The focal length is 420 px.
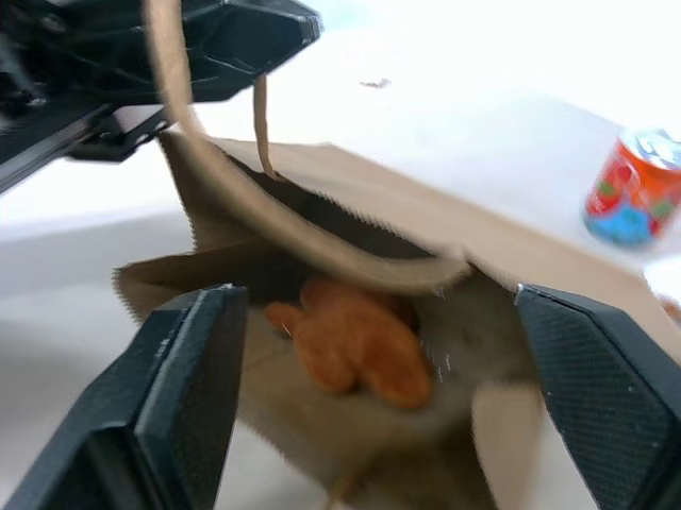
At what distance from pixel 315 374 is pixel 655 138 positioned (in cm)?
31.5

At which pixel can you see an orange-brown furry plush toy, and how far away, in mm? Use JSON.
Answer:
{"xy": [358, 342], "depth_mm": 203}

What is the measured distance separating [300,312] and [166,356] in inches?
6.23

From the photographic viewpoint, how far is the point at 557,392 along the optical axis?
0.085m

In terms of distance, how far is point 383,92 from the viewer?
0.573 metres

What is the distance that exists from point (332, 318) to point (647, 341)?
0.151 m

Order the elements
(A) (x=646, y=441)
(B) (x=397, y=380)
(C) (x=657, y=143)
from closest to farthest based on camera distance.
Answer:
(A) (x=646, y=441), (B) (x=397, y=380), (C) (x=657, y=143)

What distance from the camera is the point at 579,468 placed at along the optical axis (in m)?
0.077

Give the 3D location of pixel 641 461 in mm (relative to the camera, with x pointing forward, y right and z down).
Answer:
(62, 46, 31)

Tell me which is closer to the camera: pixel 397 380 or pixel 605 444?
pixel 605 444

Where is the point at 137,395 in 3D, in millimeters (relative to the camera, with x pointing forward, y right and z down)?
(58, -27, 19)

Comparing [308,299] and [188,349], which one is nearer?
[188,349]

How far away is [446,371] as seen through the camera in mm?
215

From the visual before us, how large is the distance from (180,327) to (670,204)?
0.388m

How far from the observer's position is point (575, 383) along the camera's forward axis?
7.8 centimetres

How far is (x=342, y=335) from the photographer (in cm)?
20.5

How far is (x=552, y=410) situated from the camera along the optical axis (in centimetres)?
8.7

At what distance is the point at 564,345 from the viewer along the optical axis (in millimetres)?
82
